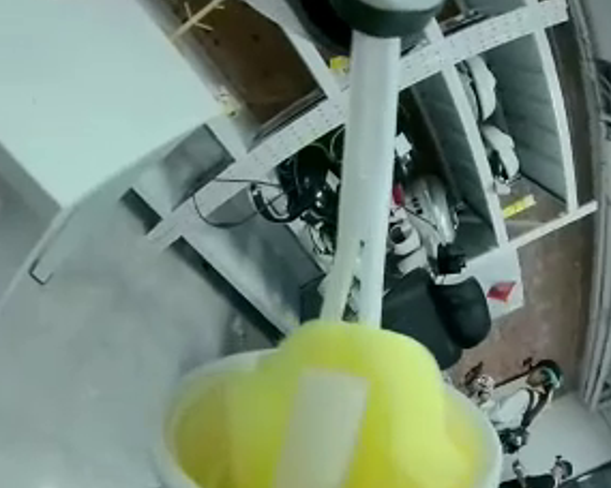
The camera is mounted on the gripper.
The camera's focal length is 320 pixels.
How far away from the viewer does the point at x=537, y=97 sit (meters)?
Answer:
Around 1.32 m.
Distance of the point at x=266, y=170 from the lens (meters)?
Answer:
Around 1.35 m.
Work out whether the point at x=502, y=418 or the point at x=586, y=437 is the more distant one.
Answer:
The point at x=586, y=437.
